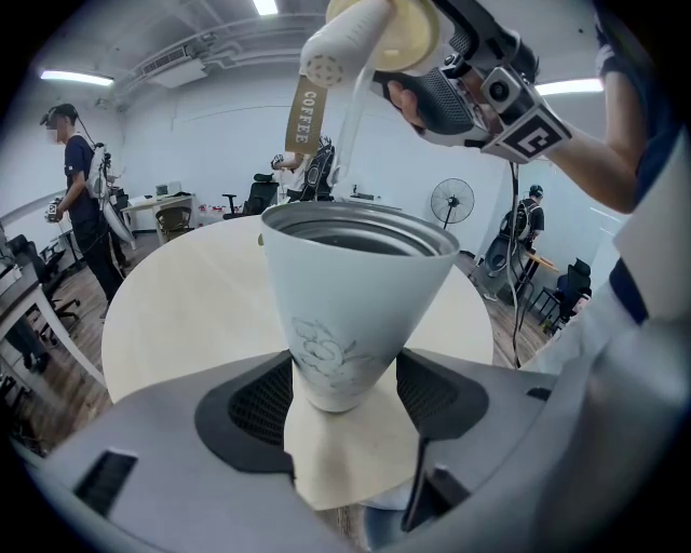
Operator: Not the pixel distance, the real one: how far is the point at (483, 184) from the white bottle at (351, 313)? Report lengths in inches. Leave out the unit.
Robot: 166.8
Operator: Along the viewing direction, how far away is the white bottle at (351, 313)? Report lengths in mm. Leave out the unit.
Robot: 45
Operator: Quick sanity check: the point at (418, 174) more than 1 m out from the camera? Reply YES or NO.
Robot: YES
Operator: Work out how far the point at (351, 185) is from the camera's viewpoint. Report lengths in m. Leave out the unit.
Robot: 2.540
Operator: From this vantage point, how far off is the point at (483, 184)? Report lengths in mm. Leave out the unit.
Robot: 2531
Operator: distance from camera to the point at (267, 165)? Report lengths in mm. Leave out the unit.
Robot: 2178
